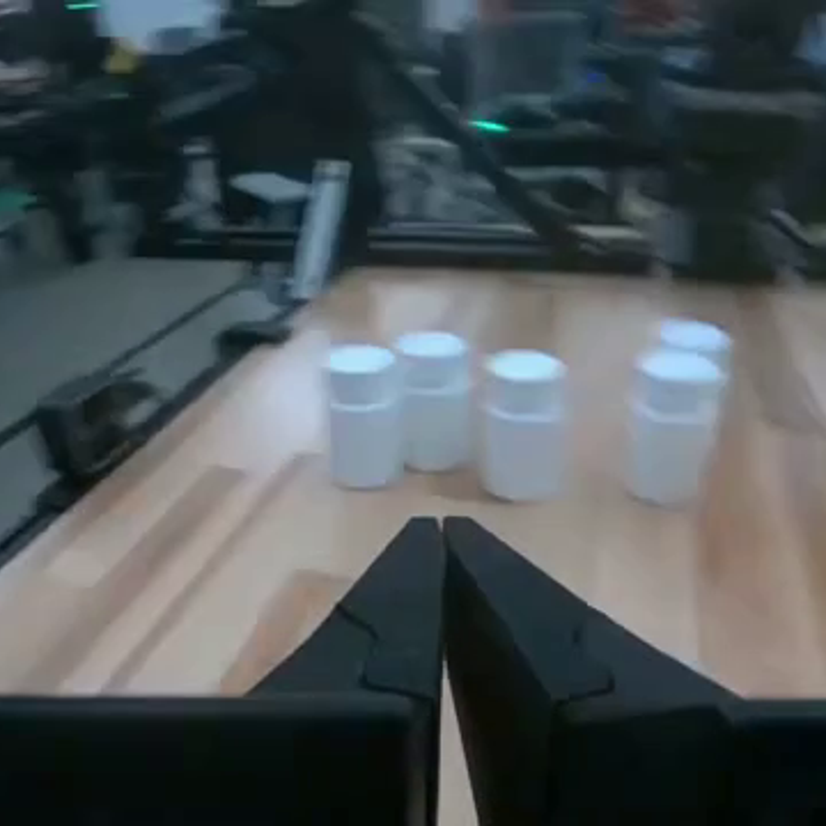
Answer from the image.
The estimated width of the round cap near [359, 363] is 34 mm.
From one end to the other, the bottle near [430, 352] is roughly 76 mm.
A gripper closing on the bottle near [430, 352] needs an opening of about 36 mm.
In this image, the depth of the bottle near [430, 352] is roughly 392 mm.
